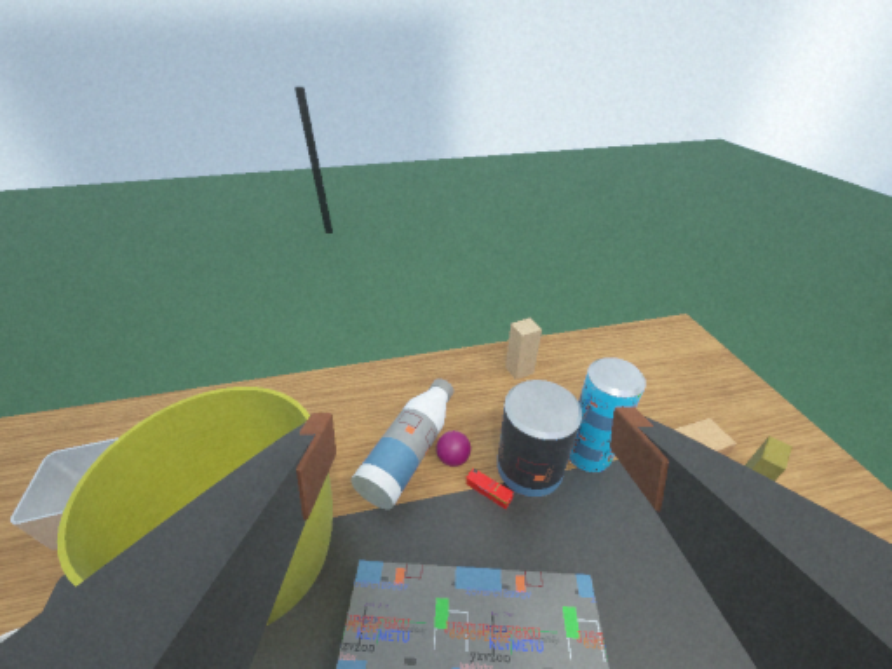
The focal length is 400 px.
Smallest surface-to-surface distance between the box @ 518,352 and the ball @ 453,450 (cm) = 13.5
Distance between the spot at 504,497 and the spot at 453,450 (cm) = 7.0
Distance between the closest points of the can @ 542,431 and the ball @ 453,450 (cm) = 3.1
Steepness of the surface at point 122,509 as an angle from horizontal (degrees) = 86
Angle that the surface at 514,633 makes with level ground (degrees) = 0
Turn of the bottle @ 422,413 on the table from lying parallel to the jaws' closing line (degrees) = 62
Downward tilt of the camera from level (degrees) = 39
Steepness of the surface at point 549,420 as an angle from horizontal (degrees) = 0
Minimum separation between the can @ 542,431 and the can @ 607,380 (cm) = 1.0
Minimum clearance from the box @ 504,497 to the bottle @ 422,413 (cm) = 5.1
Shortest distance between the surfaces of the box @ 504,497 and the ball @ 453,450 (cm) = 1.1
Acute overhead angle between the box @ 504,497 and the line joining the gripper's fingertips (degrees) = 37
